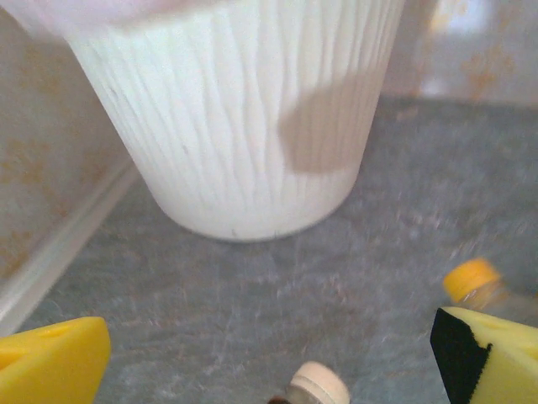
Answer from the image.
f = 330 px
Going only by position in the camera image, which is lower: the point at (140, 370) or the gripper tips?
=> the point at (140, 370)
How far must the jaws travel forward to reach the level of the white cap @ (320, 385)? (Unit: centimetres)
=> 4.7 cm
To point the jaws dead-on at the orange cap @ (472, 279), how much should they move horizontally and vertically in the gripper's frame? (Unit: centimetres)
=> 12.3 cm right, 5.6 cm down
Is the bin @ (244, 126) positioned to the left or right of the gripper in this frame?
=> left
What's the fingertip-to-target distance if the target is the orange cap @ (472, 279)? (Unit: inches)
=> 6.4 in
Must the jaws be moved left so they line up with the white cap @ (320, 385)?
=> no
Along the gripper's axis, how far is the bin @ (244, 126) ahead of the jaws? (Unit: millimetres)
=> 121 mm
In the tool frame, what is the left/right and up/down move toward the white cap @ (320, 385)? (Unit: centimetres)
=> 2.8 cm right, 9.2 cm down
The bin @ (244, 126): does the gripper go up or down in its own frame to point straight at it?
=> up
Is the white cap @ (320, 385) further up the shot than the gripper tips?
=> no
